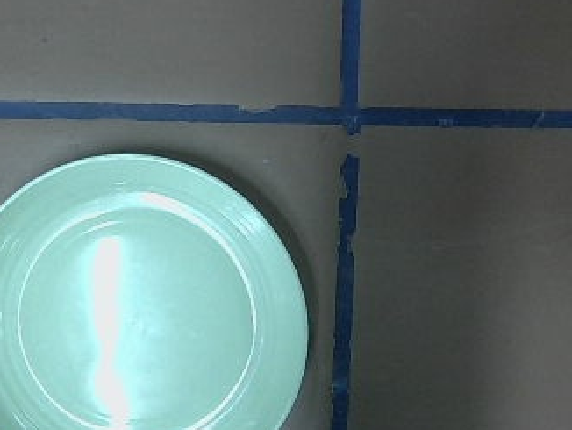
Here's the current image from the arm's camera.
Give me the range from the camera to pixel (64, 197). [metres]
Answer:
~0.458 metres
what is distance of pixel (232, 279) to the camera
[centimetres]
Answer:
~47.0 centimetres
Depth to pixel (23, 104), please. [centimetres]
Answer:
~46.1 centimetres
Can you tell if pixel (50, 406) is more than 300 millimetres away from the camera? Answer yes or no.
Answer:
Yes
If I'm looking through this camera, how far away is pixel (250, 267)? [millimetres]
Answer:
~467 millimetres
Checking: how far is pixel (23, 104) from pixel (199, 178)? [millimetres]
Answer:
~112 millimetres
